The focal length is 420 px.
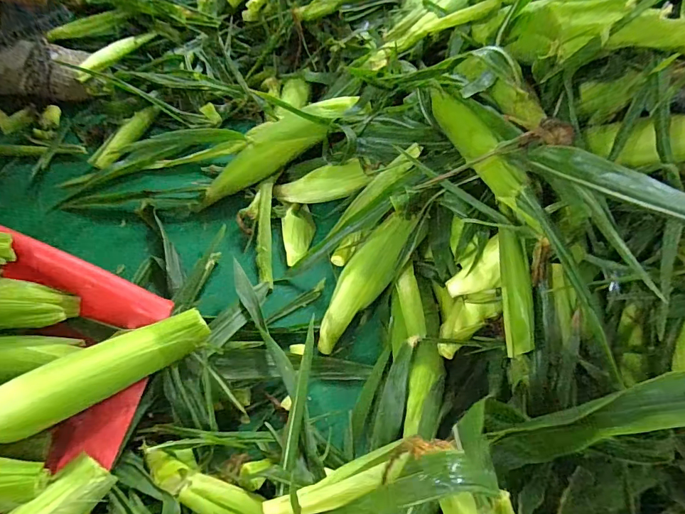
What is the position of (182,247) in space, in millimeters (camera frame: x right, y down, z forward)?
(-228, -14, 600)

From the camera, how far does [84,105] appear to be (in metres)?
0.769

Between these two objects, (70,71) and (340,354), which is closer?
(340,354)

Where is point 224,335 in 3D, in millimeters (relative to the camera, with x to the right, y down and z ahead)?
(-133, 88, 472)

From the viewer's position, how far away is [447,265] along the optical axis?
1.777 feet

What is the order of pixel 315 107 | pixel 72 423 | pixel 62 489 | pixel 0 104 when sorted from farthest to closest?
pixel 0 104, pixel 315 107, pixel 72 423, pixel 62 489

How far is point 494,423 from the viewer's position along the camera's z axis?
386 millimetres

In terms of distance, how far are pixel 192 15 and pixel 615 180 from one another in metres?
0.794

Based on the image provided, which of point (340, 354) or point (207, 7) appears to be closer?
point (340, 354)

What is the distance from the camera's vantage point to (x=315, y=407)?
51.5cm

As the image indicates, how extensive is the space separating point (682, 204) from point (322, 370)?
39.0cm

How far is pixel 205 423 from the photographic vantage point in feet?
1.426

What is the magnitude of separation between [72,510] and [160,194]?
0.436 metres

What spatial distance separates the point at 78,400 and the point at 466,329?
1.342ft

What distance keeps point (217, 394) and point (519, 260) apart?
353 millimetres

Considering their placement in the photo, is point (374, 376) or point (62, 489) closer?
point (62, 489)

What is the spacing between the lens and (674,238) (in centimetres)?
37.7

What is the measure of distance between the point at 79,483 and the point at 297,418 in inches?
7.66

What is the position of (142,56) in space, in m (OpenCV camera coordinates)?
(-0.380, -0.381, 0.797)

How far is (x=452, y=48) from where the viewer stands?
0.582 m

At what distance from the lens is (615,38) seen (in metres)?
0.366

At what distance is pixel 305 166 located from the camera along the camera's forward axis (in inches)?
26.46

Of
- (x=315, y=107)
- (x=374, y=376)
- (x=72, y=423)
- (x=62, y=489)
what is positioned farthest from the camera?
(x=315, y=107)
